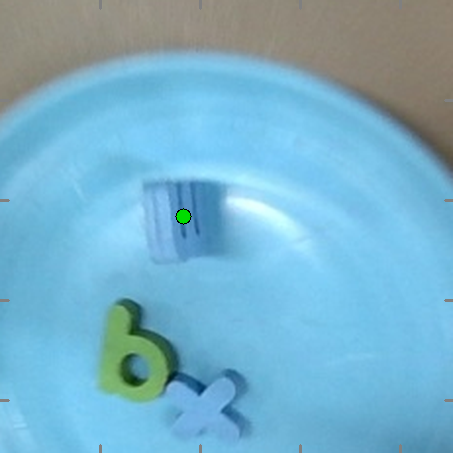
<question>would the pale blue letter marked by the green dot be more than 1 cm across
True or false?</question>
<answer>true</answer>
